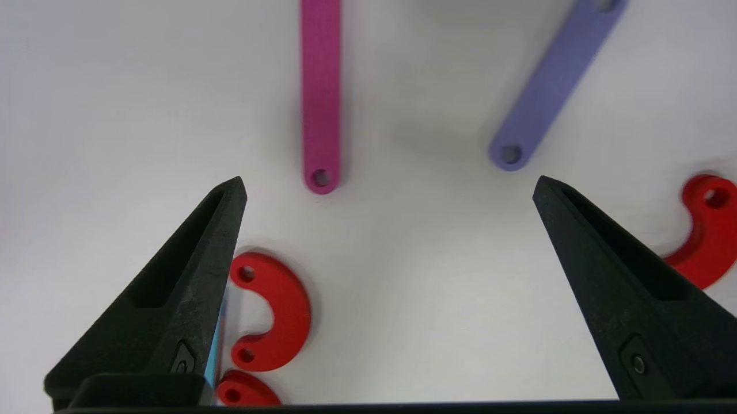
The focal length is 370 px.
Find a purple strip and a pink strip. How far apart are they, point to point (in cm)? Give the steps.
Purple strip: at (556, 80), depth ≈ 16.3 cm
Pink strip: at (321, 97), depth ≈ 17.5 cm
Gap across the image ≈ 10.5 cm
Depth gap = 17.5 - 16.3 = 1.2 cm
Distance = √(gap across the image² + depth gap²) = √(10.5² + 1.2²) = 10.6 cm
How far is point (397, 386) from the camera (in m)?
0.211
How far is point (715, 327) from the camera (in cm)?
6.8
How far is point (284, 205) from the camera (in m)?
0.196
